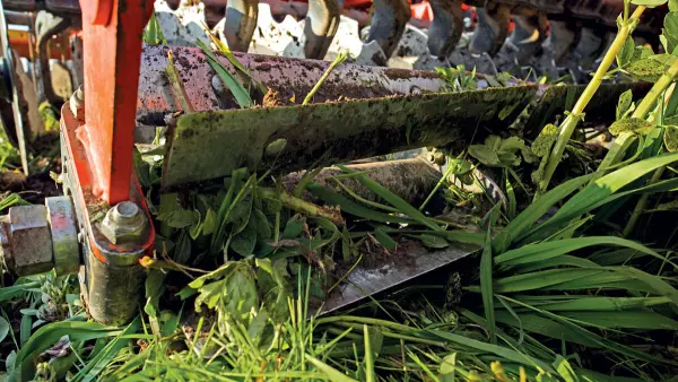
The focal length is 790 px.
Side to side, the width of the steel bolt near <124, 224> is about 2.7 centimeters.
Side to side, the width of the plant stem near <588, 96> is about 0.6 centimeters.
Side to side, the width of the green leaf near <564, 248> is about 1.0 centimeters.
Side to side, the width of the grass blade near <488, 286> is about 0.8 centimeters.
From one end to the other, the hex nut near <63, 234> is roughly 4.9 centimeters.
Of the hex nut near <63, 234> and the plant stem near <588, 96>, nearest the camera position is the hex nut.
The plant stem near <588, 96> and the hex nut near <63, 234> sit about 40.5 centimeters from each other.
